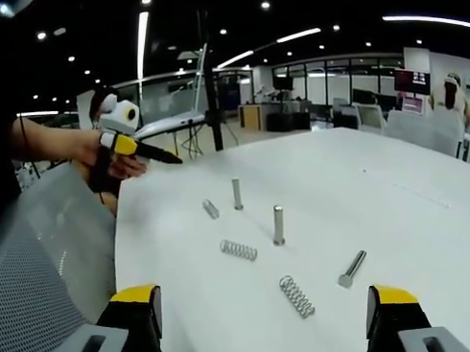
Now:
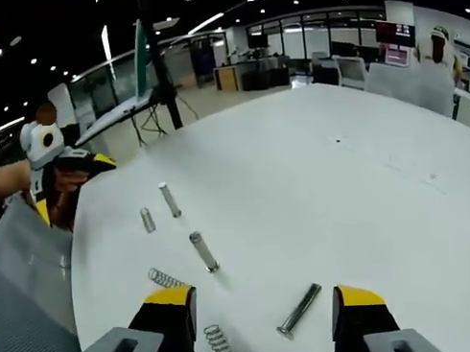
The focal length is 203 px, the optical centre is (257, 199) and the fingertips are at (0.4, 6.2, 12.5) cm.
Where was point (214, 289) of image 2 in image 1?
[281, 256]
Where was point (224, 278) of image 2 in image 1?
[288, 250]
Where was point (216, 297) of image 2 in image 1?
[284, 261]
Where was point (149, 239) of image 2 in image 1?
[214, 223]
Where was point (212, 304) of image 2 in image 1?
[281, 265]
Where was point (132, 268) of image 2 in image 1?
[202, 242]
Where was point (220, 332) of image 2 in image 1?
[293, 281]
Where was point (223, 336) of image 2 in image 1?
[296, 285]
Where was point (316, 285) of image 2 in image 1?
[363, 251]
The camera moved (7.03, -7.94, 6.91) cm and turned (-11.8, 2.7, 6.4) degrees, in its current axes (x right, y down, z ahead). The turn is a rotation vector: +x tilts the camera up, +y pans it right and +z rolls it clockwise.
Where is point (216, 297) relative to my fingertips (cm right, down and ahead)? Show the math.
Match in image 1: (284, 261)
Lens distortion: too large to triangulate
Depth by eye ~ 19.0 cm
Right of the camera ~ -4.3 cm
Down from the camera ~ 10.1 cm
From the fingertips = (right, down, depth) - fingertips = (-4.3, 10.1, 19.0) - (0.4, 6.2, 12.5) = (-4.7, 3.9, 6.5) cm
Between the fingers? no
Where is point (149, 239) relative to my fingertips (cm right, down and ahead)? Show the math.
Match in image 1: (214, 223)
Lens distortion: too large to triangulate
Depth by eye ~ 26.7 cm
Right of the camera ~ -16.1 cm
Down from the camera ~ 5.9 cm
From the fingertips = (right, down, depth) - fingertips = (-16.1, 5.9, 26.7) - (0.4, 6.2, 12.5) = (-16.5, -0.3, 14.2) cm
Between the fingers? no
